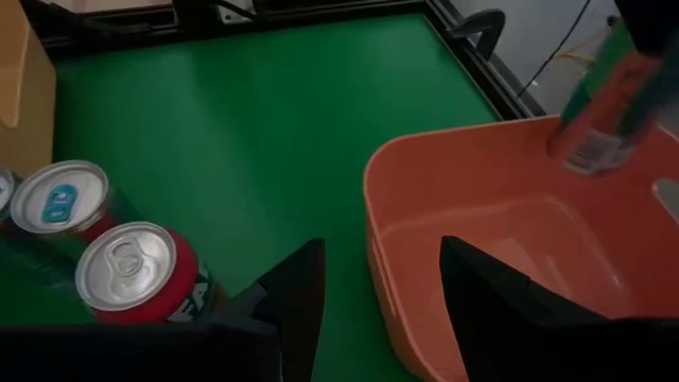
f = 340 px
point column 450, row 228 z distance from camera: 14.2 inches
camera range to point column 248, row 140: 16.1 inches
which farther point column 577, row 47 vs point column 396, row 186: point column 577, row 47
